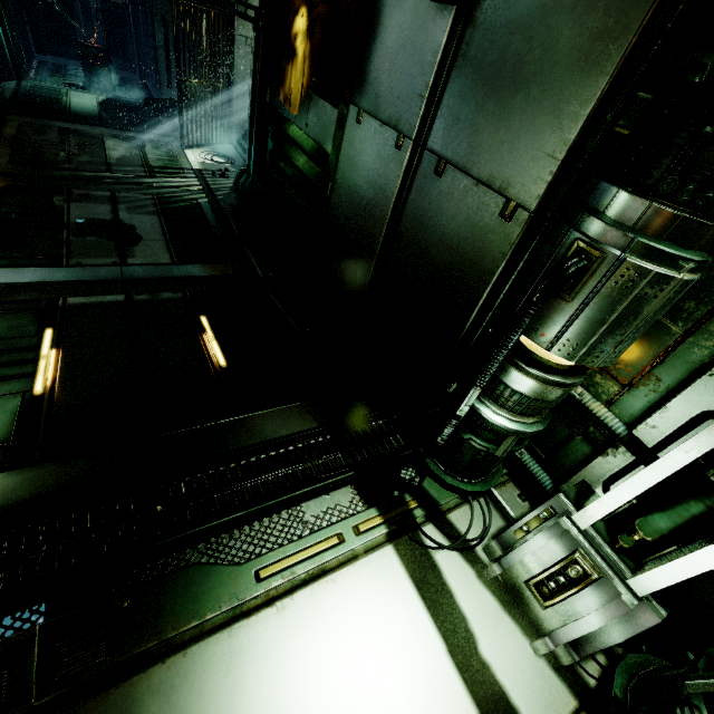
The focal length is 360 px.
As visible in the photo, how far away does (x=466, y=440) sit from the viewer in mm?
2869

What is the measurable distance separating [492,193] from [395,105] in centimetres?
186

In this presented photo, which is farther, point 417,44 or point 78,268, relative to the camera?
point 78,268

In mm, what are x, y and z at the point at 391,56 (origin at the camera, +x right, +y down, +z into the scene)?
(387, -3418, 4059)

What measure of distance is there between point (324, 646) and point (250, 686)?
44 centimetres

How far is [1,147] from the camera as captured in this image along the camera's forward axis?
7074mm

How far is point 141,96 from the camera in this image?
1257 cm

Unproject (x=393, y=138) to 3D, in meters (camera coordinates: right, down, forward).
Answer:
(0.43, -2.59, 4.24)

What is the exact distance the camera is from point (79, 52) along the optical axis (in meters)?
11.6

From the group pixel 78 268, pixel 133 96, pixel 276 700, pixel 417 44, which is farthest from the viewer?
pixel 133 96

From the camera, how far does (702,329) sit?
2180 mm

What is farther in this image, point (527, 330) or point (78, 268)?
point (78, 268)

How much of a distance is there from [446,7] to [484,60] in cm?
79

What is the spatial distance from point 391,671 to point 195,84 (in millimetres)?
11880

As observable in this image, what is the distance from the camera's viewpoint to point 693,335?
7.28 ft

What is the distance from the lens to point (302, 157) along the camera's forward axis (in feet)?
21.7

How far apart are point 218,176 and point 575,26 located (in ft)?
27.3

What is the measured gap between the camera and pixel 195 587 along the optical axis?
86.5 inches

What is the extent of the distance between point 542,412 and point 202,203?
25.2 feet

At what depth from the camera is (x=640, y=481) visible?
82.7 inches

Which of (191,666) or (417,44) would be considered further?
(417,44)

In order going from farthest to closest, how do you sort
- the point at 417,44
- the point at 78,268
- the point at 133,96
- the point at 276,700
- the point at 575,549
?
the point at 133,96 > the point at 78,268 > the point at 417,44 > the point at 575,549 > the point at 276,700

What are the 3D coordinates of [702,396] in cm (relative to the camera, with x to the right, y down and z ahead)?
(213, 24, 221)
